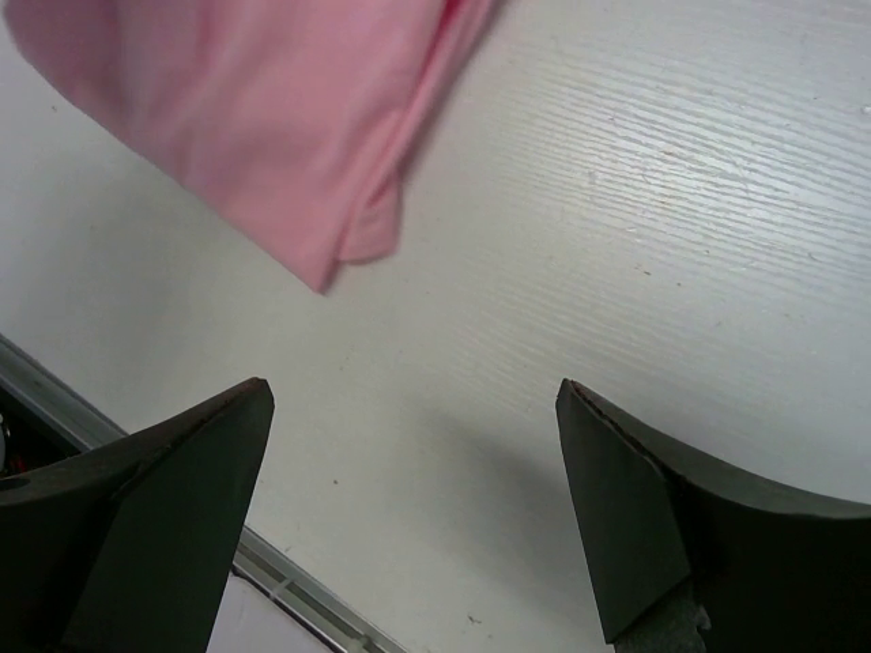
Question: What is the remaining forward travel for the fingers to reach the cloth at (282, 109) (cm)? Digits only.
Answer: 22.6

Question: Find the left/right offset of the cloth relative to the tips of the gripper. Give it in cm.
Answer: left 8.8

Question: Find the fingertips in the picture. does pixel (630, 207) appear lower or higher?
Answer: higher

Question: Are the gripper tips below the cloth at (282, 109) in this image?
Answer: yes

